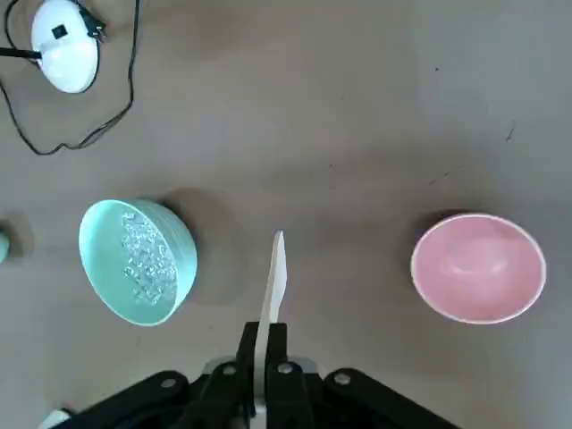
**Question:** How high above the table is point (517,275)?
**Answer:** 3cm.

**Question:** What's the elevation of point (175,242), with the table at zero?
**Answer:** 8cm.

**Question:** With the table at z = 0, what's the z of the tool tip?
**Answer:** 30cm.

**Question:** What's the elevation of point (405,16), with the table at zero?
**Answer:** 0cm.

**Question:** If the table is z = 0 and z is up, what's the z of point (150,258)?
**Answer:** 4cm.

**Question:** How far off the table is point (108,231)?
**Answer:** 6cm.

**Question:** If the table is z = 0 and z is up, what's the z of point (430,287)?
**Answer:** 5cm.

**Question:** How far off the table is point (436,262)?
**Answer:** 2cm.

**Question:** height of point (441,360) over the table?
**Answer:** 0cm.

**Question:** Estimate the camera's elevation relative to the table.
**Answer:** 42cm.

